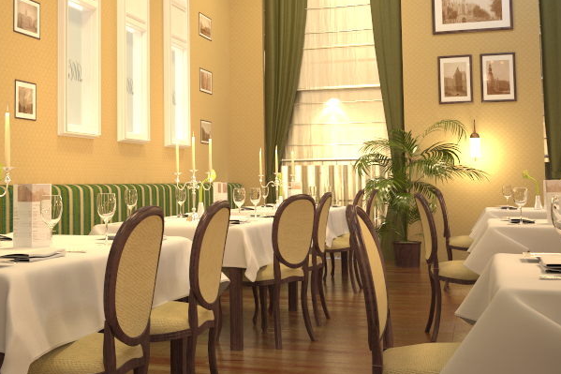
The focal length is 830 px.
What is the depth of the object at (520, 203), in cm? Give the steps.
Opposite edges: (519, 186), (521, 223)
Real span ~ 23.1 cm
Apparent span = sqrt((521 - 519)**2 + (223 - 186)**2) = 37 px
Depth = focal length * real span / apparent span = 830 * 23.1 / 37 = 518.2 cm
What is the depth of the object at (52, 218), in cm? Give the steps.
Opposite edges: (51, 194), (51, 242)
Real span ~ 18.6 cm
Apparent span = 242 - 194 = 48 px
Depth = focal length * real span / apparent span = 830 * 18.6 / 48 = 321.6 cm
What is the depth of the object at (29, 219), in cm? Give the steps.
Opposite edges: (32, 184), (31, 247)
Real span ~ 27.7 cm
Apparent span = sqrt((32 - 31)**2 + (247 - 184)**2) = 63 px
Depth = focal length * real span / apparent span = 830 * 27.7 / 63 = 364.9 cm
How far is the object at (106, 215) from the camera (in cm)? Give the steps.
Opposite edges: (106, 192), (106, 244)
Real span ~ 23.1 cm
Apparent span = 244 - 192 = 52 px
Depth = focal length * real span / apparent span = 830 * 23.1 / 52 = 368.7 cm
